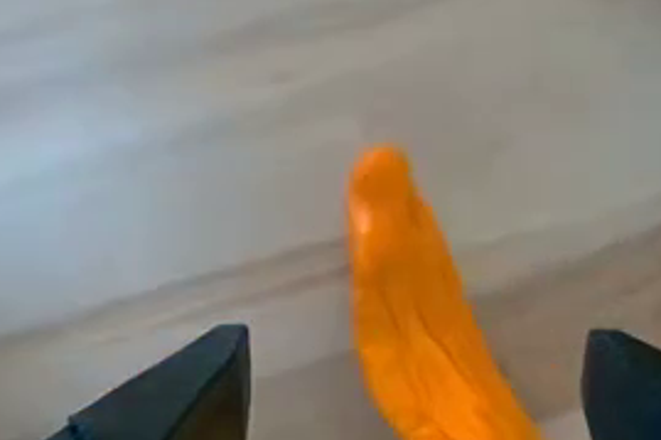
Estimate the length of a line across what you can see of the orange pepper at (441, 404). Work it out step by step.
Actual span ~ 3.2 cm
Edge pixels: (394, 428), (504, 374)
Apparent span = sqrt((504 - 394)**2 + (428 - 374)**2) = 123 px
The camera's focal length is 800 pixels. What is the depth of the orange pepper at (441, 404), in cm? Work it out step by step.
Depth = focal length * actual span / apparent span = 800 * 3.2 / 123 = 20.8 cm
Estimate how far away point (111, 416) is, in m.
0.076
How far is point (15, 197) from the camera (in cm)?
20.9
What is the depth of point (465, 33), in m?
0.207
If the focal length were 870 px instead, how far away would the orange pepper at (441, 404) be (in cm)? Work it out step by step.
Depth = focal length * actual span / apparent span = 870 * 3.2 / 123 = 22.6 cm
